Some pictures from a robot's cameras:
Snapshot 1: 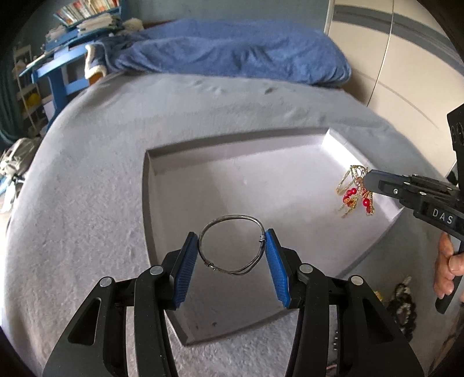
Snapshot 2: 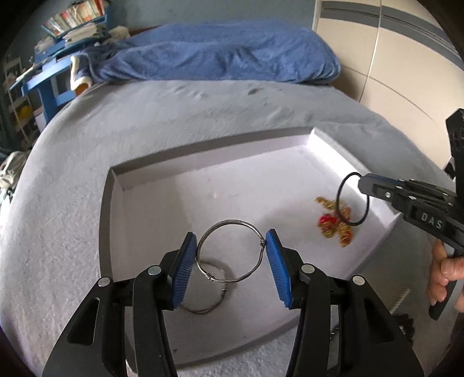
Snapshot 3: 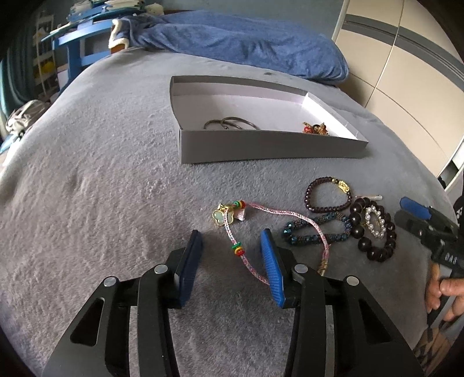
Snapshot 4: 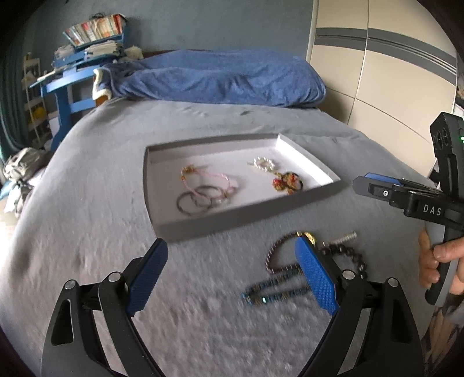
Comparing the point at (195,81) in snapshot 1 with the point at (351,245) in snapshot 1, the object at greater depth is the point at (195,81) in snapshot 1.
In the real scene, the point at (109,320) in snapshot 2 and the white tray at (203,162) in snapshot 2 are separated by 0.19 m, point to point.
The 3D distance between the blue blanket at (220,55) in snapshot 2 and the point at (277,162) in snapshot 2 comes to 0.70 m.
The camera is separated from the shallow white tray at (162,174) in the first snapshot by 0.20 m.
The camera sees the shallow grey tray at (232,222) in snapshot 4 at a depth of 0.20 m.
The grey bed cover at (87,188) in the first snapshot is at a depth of 0.17 m.
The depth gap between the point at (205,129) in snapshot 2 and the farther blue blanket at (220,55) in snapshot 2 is 0.33 m.
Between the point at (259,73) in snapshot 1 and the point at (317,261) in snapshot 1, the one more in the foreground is the point at (317,261) in snapshot 1.
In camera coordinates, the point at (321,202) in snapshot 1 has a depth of 0.20 m.
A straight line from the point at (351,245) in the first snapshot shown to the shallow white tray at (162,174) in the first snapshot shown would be 0.23 m long.
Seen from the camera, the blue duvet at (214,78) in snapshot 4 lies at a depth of 0.82 m.
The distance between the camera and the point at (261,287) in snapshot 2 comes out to 0.13 m.
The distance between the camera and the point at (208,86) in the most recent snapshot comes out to 0.82 m.
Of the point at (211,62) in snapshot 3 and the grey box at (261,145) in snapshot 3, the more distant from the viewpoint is the point at (211,62) in snapshot 3.
